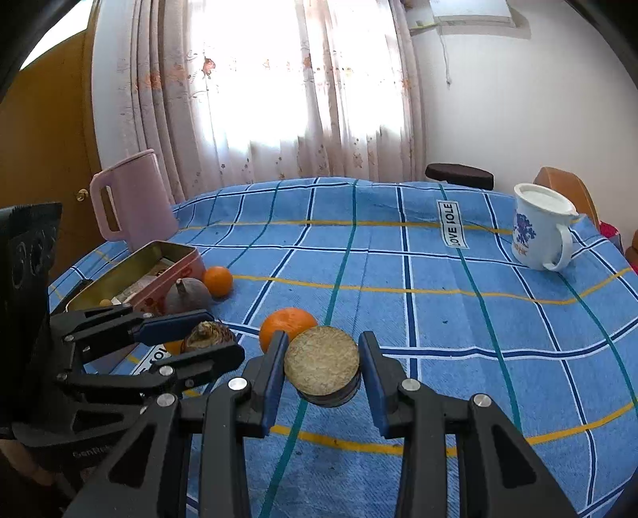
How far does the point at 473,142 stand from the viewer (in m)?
1.736

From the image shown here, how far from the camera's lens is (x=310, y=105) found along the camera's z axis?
3.890 ft

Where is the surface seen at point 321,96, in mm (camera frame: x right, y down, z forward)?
(2, -1078, 1196)

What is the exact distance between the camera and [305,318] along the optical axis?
18.2 cm

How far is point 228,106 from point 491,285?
126.7 centimetres

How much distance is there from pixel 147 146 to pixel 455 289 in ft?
3.873

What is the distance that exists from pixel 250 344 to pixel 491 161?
247.5 cm

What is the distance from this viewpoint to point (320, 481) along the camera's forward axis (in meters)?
0.103

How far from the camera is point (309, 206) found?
0.418 meters

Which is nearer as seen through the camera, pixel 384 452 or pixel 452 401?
pixel 452 401

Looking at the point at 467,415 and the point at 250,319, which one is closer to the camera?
the point at 467,415

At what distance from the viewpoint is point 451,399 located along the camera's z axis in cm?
7.0

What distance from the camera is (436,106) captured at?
1.795 metres

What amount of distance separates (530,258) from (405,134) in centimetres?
205.9

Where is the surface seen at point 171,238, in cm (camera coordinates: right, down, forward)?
(-34.4, -8.2, 48.1)

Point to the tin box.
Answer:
[159,275]

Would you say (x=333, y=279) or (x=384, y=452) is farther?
(x=333, y=279)

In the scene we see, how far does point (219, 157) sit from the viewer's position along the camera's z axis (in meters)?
1.015

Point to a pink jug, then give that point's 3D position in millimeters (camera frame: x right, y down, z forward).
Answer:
[131,203], at (-410, -153, 395)
